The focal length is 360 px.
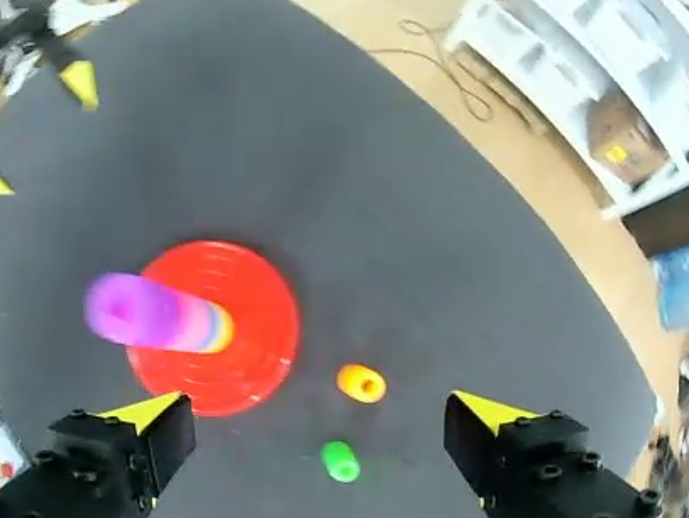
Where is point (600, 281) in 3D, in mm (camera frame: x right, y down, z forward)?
(1109, 86, 1263)

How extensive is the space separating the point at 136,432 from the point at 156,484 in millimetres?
19

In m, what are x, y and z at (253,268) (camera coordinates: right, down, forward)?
(-0.087, 0.009, 0.334)

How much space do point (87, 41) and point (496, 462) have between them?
68.6 centimetres

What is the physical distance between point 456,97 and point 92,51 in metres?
1.33

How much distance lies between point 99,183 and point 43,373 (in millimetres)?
234

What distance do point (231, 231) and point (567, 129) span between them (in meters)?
1.46

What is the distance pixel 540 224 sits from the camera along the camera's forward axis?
42.8 centimetres

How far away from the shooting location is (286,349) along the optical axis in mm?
322

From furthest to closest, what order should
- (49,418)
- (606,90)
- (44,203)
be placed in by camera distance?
(606,90) > (44,203) > (49,418)

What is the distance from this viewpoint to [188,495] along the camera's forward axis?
0.944ft

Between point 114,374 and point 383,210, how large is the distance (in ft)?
1.13

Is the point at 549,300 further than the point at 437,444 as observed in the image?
Yes

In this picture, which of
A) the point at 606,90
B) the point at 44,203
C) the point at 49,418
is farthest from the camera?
the point at 606,90

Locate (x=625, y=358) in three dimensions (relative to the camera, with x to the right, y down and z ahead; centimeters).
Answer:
(43.8, 14.7, 41.3)

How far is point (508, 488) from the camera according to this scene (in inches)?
2.54

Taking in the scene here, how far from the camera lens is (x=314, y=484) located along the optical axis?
31.4 cm

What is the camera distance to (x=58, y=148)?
0.34 metres

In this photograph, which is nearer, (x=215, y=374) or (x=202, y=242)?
(x=215, y=374)

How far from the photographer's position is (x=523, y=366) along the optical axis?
38.1 centimetres

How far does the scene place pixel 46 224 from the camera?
0.32 m

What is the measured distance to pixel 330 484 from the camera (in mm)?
317
